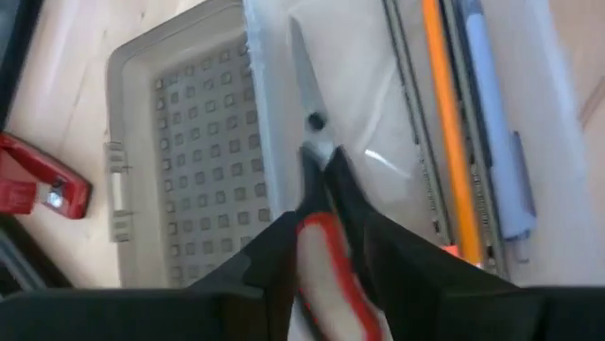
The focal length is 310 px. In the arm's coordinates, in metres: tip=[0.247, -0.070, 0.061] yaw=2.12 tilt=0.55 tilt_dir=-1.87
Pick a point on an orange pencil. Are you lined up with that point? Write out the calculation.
Orange pencil: pixel (450, 133)
Spot straight below the gripper: (370, 213)
Offset right in the image ≈ 0.042 m
Offset up in the image ≈ 0.041 m
Image right, in the arm's axes = (cos(yaw), sin(yaw)) = (cos(2.12), sin(2.12)) = (-0.522, 0.853)
Image up, in the arm's axes = (-sin(yaw), cos(yaw)) = (-0.853, -0.522)
Move = offset right · image right + offset up · image up = 0.042 · (-0.522, 0.853) + 0.041 · (-0.853, -0.522) = (-0.057, 0.014) m
Target = tip + move = (0.247, -0.070) + (-0.057, 0.014) = (0.190, -0.056) m
Distance to move = √((-0.057)² + 0.014²) = 0.059 m
Lined up (within 0.02 m)? 0.059 ≥ 0.02, so no
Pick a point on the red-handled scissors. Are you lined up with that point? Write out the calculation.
Red-handled scissors: pixel (322, 227)
Spot straight below the gripper: (370, 213)
Offset right in the image ≈ -0.030 m
Offset up in the image ≈ -0.010 m
Image right, in the arm's axes = (cos(yaw), sin(yaw)) = (cos(2.12), sin(2.12)) = (-0.522, 0.853)
Image up, in the arm's axes = (-sin(yaw), cos(yaw)) = (-0.853, -0.522)
Move = offset right · image right + offset up · image up = -0.030 · (-0.522, 0.853) + (-0.010) · (-0.853, -0.522) = (0.024, -0.020) m
Target = tip + move = (0.247, -0.070) + (0.024, -0.020) = (0.271, -0.090) m
Distance to move = √(0.024² + (-0.020)²) = 0.031 m
Lined up (within 0.02 m)? 0.031 ≥ 0.02, so no
